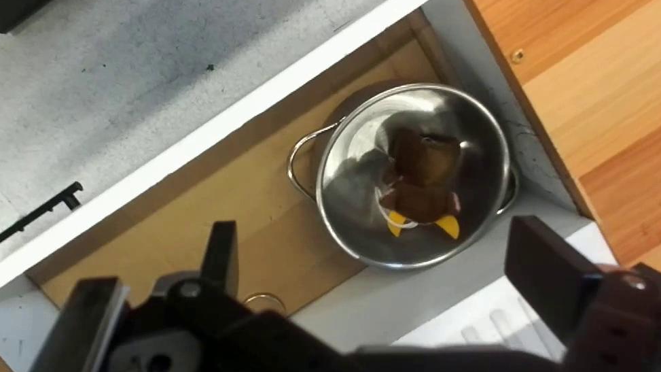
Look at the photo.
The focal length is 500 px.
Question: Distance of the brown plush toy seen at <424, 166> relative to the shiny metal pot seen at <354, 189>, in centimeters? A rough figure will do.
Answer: Looks like 5 cm.

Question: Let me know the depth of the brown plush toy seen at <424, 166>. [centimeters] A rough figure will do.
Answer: 33 cm, roughly.

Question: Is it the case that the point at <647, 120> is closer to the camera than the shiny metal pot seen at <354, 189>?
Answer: yes

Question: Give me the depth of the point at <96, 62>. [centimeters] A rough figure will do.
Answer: 80 cm from the camera.

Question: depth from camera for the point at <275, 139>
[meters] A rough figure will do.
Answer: The depth is 0.34 m.

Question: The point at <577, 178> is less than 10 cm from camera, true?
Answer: no

